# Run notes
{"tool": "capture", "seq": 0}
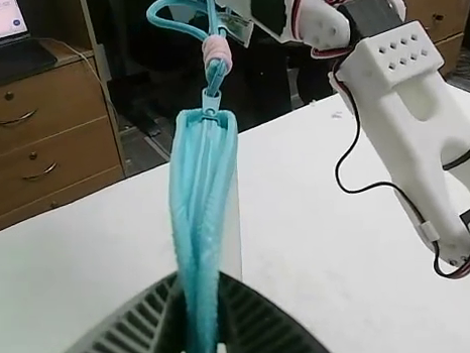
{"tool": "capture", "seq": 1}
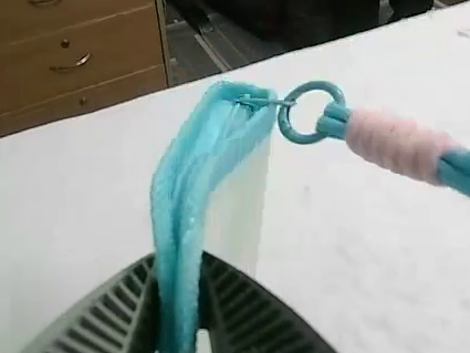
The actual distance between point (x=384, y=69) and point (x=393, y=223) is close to 28.5 centimeters.
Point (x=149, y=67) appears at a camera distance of 168.5 centimeters.
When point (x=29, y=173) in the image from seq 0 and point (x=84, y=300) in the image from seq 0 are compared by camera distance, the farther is point (x=29, y=173) in the image from seq 0.
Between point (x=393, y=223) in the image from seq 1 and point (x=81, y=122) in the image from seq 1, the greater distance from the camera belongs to point (x=81, y=122) in the image from seq 1.
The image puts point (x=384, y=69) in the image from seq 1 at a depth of 70.1 centimeters.
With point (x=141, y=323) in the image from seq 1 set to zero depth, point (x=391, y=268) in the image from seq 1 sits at 35.4 centimeters.
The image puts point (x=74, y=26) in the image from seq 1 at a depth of 147.8 centimeters.
